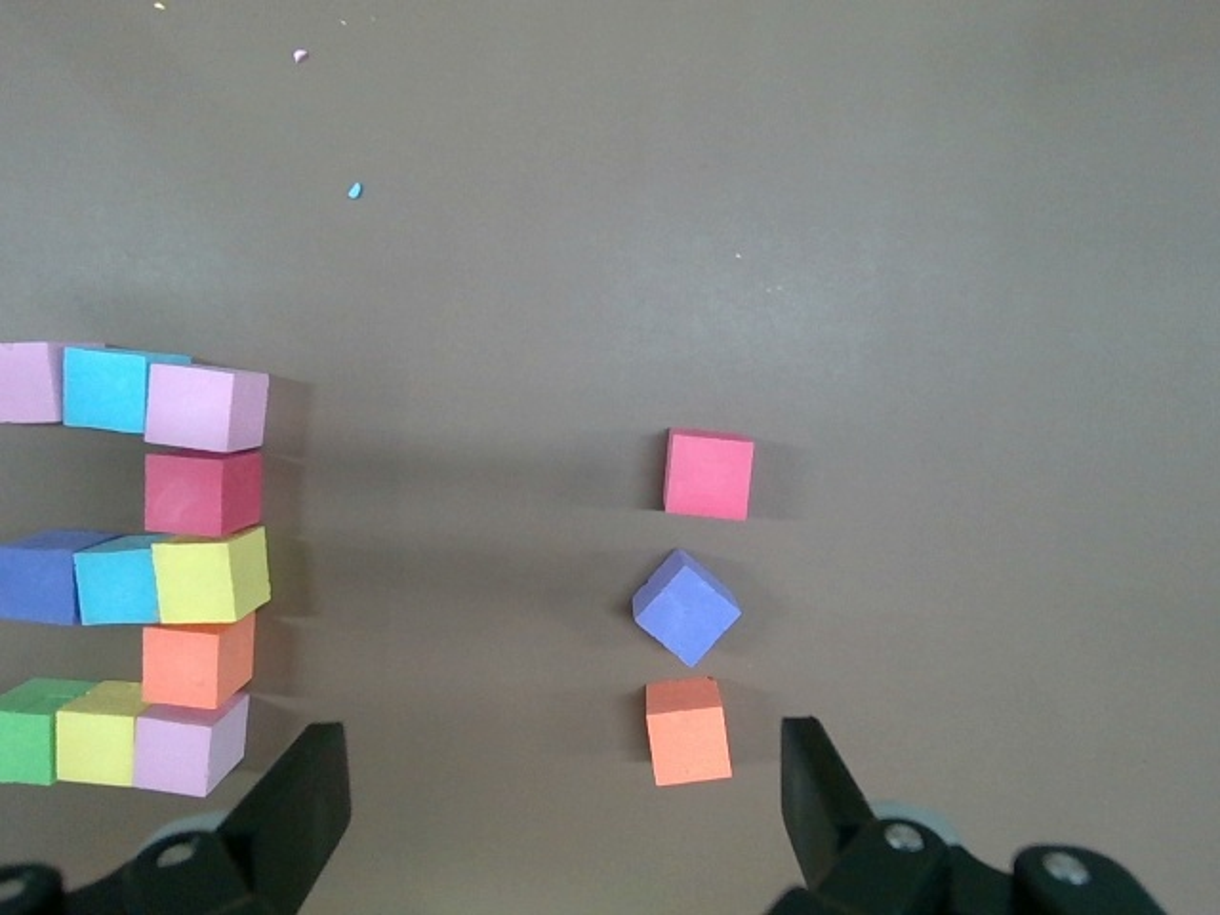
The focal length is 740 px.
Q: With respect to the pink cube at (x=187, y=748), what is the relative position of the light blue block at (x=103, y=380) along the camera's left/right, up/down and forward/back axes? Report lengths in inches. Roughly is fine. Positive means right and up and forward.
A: -2, 11, -1
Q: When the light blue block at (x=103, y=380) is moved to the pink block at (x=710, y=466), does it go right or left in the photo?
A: right
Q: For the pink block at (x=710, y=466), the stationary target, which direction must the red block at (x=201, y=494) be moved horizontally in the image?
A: right
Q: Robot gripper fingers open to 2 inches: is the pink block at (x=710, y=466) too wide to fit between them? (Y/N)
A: Y
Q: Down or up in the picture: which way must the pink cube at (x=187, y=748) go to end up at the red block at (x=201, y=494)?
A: up
